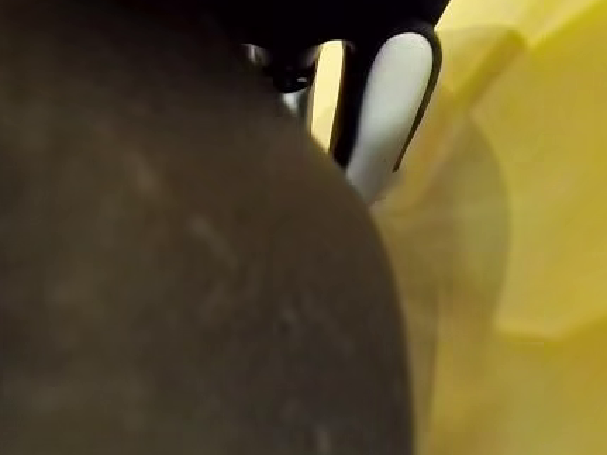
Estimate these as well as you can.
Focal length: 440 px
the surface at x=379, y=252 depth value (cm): 7.3
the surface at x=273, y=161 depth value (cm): 6.1
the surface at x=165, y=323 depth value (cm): 4.6
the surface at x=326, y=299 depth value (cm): 6.2
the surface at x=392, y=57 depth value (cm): 8.8
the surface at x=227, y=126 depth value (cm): 5.8
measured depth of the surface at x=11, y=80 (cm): 4.3
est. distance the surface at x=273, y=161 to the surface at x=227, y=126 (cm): 0.8
